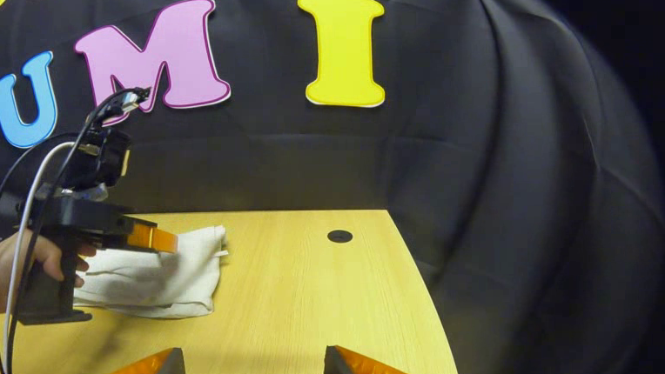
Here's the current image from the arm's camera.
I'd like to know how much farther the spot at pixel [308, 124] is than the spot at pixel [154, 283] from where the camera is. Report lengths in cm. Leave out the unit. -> 22.0
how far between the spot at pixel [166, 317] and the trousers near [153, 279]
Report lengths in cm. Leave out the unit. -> 8.6
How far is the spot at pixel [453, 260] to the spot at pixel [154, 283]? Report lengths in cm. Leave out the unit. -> 71.4
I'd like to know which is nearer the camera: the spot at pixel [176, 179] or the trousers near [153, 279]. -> trousers near [153, 279]
